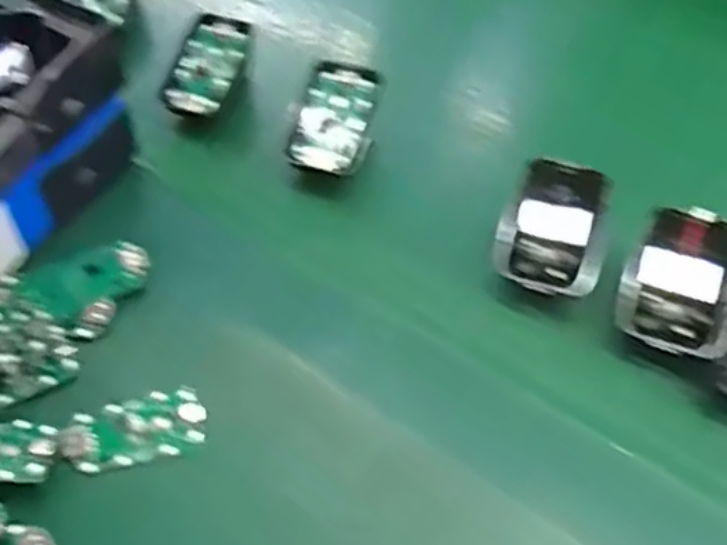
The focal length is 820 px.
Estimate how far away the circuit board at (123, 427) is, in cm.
37.9
